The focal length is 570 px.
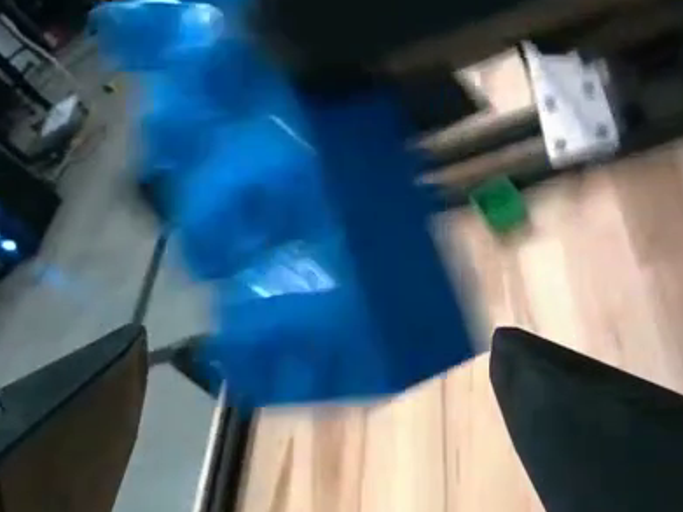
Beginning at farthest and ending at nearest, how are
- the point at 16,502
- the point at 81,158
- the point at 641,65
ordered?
the point at 81,158 → the point at 641,65 → the point at 16,502

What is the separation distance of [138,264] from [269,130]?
2497 mm

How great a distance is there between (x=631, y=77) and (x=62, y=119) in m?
3.98

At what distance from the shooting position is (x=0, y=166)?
9.866 feet

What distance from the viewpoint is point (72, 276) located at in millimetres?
2650

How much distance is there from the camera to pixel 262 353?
67 millimetres

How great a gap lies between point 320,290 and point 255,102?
2.5 cm

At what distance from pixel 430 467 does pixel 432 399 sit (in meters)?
0.05

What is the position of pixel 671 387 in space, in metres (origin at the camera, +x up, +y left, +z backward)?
(-0.077, -0.193, -0.359)

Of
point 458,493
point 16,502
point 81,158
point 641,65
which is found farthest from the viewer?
point 81,158

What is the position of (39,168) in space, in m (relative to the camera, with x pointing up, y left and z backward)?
(0.598, 2.064, -3.625)

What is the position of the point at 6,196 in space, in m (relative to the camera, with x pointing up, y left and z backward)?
(0.336, 1.895, -2.976)

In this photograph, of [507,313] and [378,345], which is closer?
[378,345]

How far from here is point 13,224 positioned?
297.6cm

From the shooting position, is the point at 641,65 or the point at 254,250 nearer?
the point at 254,250

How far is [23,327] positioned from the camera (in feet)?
8.59

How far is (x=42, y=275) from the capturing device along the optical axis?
2.84 meters

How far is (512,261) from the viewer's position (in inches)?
18.30

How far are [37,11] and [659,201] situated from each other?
16.940 feet

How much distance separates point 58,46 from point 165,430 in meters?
4.06

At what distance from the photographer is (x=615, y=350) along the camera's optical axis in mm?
386

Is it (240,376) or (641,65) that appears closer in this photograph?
(240,376)

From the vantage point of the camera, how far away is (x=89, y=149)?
355.5 cm
